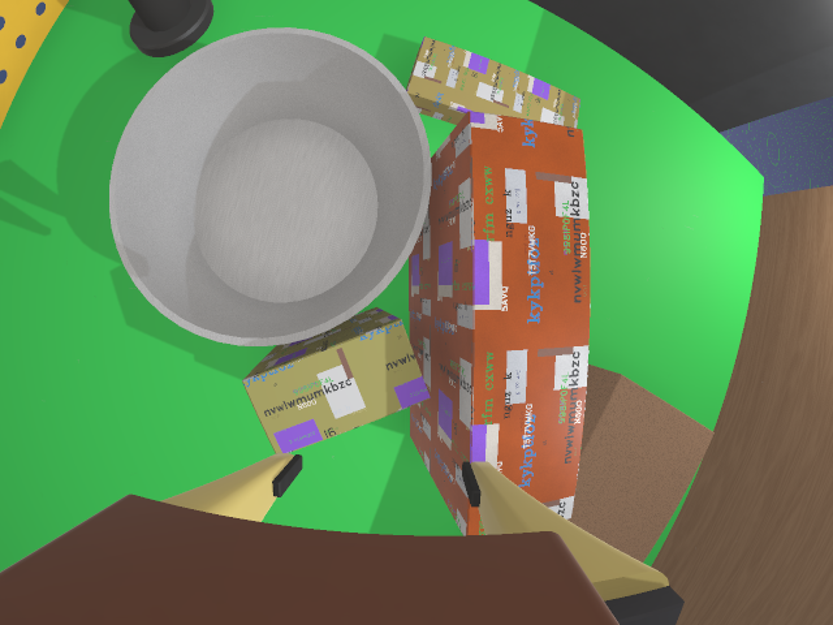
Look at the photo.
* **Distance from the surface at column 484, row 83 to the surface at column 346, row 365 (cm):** 27.6
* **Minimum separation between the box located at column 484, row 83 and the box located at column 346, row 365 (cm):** 18.3
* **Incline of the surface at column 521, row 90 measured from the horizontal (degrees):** 0
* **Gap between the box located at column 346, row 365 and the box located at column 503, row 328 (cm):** 1.3
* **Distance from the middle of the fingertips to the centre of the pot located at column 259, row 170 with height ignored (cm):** 14.1
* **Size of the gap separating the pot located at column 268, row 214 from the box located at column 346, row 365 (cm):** 0.7
